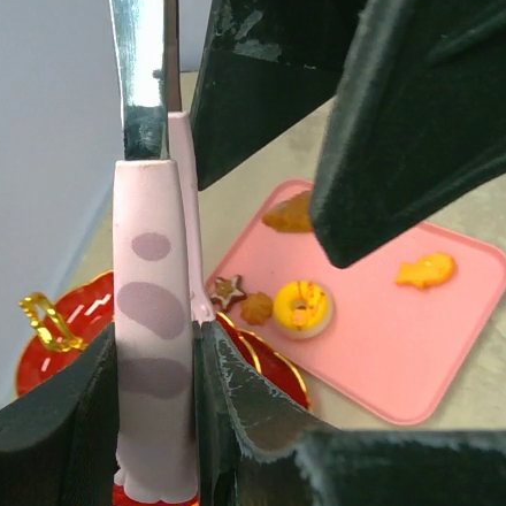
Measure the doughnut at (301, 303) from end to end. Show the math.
Real span ≈ 6.7 cm
Endpoints: (273, 309), (332, 309)
Span in the image = 332 - 273 = 59 px
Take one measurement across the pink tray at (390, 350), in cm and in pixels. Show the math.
Real span ≈ 30.5 cm
Endpoints: (251, 222), (469, 350)
Span in the image = √((469 - 251)² + (350 - 222)²) = 253 px
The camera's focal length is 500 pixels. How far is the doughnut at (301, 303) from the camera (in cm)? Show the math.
Distance from the camera = focal length · real span / span in the image = 500 · 6.7 / 59 = 56.8 cm
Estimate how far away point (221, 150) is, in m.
0.173
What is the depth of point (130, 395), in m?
0.124
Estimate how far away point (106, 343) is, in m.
0.123
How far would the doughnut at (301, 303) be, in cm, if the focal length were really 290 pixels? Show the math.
Distance from the camera = focal length · real span / span in the image = 290 · 6.7 / 59 = 32.9 cm
